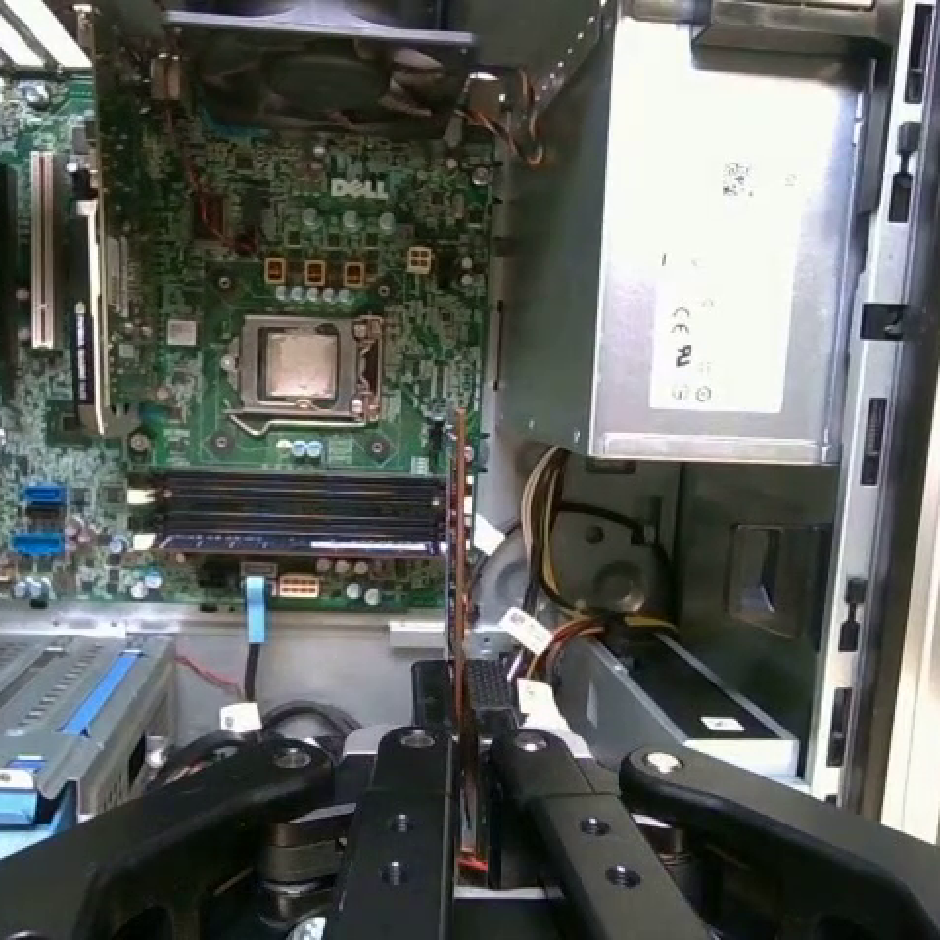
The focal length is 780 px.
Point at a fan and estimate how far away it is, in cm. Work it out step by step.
Location: (308, 63)
Edge pixels: (196, 69), (469, 69)
Apparent size = 469 - 196 = 273 px
True size ~ 8.9 cm
Distance from the camera = focal length * true size / apparent size = 780 * 8.9 / 273 = 25.4 cm
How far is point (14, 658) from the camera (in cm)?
35.2
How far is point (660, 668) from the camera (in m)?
0.320
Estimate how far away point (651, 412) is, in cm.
24.0
